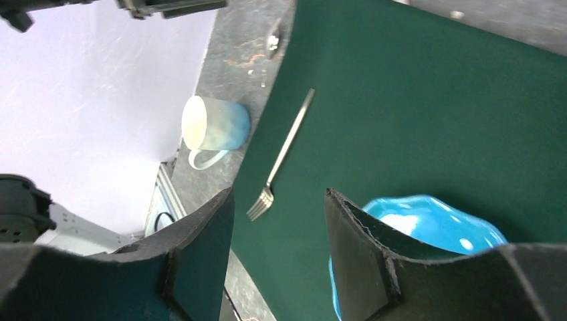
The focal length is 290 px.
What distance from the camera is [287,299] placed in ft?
1.396

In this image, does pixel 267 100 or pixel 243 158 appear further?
pixel 243 158

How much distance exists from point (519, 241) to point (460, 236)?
0.131ft

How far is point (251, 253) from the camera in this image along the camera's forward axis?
0.488 meters

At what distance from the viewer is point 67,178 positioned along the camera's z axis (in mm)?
716

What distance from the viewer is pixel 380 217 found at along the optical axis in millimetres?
300

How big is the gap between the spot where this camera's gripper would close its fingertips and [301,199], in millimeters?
260

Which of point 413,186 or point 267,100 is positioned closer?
point 413,186

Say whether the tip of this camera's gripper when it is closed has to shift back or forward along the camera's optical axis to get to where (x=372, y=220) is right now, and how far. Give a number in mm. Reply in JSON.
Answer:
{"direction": "back", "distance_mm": 50}

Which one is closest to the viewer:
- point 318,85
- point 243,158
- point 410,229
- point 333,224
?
point 333,224

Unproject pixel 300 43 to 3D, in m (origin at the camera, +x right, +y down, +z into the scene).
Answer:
(0.025, -0.162, 0.393)

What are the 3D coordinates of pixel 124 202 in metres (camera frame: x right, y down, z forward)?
(-0.466, 0.123, 0.852)

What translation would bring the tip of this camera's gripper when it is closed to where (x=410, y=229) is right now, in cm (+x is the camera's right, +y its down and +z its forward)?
(12.8, 4.9, 13.2)

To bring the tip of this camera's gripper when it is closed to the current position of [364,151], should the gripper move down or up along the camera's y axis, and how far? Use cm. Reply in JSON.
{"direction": "up", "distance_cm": 2.8}

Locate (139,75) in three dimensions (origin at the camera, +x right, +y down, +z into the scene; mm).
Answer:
(-330, -198, 666)

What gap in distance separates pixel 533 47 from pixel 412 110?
3.93 inches

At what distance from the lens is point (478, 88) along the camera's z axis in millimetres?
242

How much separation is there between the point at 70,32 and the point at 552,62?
28.15 inches

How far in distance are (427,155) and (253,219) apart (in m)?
0.297

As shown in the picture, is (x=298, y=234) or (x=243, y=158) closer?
(x=298, y=234)

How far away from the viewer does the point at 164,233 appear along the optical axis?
0.089 m

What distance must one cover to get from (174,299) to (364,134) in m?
0.295

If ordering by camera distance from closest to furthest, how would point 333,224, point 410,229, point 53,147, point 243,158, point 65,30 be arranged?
point 333,224 < point 410,229 < point 243,158 < point 65,30 < point 53,147

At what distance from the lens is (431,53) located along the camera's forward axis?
10.56 inches

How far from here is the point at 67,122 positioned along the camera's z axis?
2.103ft

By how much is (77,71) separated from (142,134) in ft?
0.675

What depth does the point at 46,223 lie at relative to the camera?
14.69 inches
